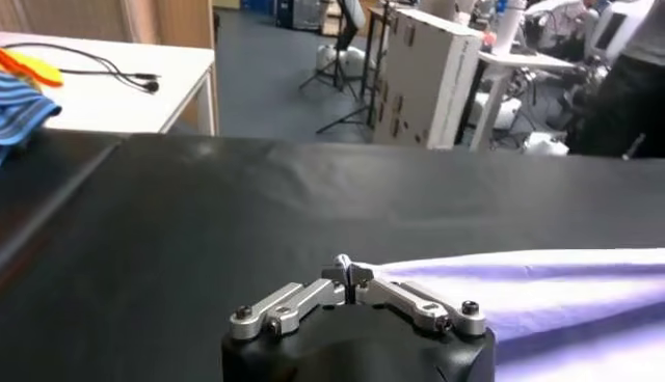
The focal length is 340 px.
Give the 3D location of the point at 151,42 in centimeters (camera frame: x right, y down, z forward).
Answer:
(-94.0, -77.8, 175.3)

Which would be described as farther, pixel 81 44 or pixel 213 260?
pixel 81 44

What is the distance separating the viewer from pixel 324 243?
35.6 centimetres

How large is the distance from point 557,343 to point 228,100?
291.0 centimetres

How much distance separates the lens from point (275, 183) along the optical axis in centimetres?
43.7

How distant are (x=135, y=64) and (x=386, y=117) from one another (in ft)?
4.165

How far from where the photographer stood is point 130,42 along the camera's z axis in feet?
4.970

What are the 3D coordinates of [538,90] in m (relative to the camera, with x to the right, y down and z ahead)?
(2.362, -1.166, 3.885)

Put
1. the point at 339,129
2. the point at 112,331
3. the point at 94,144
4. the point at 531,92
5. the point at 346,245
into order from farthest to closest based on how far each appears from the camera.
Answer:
the point at 531,92, the point at 339,129, the point at 94,144, the point at 346,245, the point at 112,331

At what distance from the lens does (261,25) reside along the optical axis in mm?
5666

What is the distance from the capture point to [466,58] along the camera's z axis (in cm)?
117.6

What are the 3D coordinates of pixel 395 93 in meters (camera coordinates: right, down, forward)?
(0.306, -0.482, 1.670)

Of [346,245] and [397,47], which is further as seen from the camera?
[397,47]

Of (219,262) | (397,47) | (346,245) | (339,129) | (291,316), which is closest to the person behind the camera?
(291,316)

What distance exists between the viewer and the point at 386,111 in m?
1.821

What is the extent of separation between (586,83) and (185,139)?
1695mm

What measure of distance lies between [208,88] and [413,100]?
33.97 inches

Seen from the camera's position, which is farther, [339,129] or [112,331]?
[339,129]

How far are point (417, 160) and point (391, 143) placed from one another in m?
1.257

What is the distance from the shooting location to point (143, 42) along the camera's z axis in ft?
5.403

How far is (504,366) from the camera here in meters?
0.233

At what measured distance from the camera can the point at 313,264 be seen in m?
0.331

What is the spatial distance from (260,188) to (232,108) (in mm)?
2480
